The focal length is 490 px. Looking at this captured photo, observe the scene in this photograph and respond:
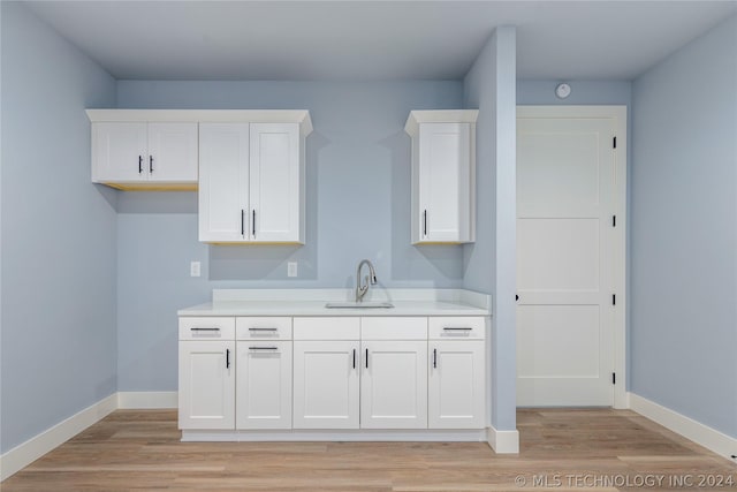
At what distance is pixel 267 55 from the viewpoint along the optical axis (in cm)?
337

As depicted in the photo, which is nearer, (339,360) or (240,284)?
(339,360)

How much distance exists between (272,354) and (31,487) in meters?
1.36

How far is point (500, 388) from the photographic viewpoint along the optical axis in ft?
9.61

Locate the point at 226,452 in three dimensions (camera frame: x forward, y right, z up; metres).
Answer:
(2.92, -0.86, -1.24)

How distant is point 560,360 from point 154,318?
3191mm

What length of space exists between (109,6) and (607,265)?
3827mm

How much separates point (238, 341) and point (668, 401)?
295 cm

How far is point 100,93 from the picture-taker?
11.7ft

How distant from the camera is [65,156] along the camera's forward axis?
3098 millimetres

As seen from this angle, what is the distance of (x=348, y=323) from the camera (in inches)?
121

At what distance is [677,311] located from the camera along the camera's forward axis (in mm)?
3281

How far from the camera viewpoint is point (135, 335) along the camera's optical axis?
148 inches

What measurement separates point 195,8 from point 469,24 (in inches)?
63.2

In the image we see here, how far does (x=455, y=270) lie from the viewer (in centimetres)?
381

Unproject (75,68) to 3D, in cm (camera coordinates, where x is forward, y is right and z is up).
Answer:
(324, -196, 118)

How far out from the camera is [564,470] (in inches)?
105

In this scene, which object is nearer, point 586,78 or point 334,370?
point 334,370

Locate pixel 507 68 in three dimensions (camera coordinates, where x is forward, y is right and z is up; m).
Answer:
(2.94, 0.84, 1.07)

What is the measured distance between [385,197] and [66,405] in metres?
2.59
